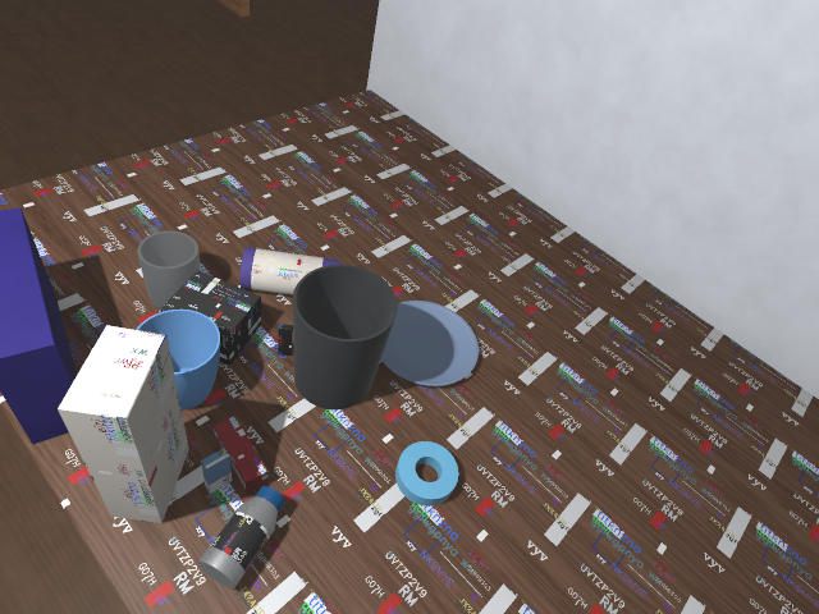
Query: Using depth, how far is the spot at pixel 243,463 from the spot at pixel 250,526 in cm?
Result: 7.6
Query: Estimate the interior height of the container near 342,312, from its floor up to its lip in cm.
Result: 14.5
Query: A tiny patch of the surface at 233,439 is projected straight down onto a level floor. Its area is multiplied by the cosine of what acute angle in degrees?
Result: 0
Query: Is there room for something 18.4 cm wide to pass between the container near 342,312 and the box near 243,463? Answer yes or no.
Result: no
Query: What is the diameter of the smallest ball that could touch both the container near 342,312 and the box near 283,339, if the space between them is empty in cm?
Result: 1.0
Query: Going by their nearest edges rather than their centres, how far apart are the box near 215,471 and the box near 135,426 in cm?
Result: 3.0
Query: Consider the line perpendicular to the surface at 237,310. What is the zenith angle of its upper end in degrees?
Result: 1
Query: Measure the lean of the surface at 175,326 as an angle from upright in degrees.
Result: 6
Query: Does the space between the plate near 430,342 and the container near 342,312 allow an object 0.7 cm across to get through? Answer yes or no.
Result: yes
